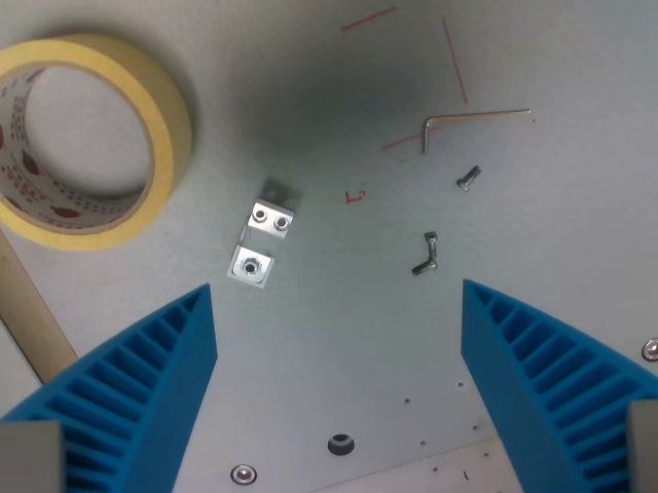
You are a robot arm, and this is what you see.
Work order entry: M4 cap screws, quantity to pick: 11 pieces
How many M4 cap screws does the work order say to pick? 11 pieces
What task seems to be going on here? Assembling small metal parts with screws
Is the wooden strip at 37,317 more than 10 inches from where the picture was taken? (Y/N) Y
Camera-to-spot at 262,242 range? roughly 13.1 inches
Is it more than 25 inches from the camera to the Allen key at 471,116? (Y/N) N
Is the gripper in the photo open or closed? The gripper is open.
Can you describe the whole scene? A gripper with two blue ridged fingers looks down on a grey surface with a few red marks on it. A roll of yellow tape and a wooden strip are on the left, with a small silver metal part near the middle. An L-shaped hex key and a few small screws lie on the right.
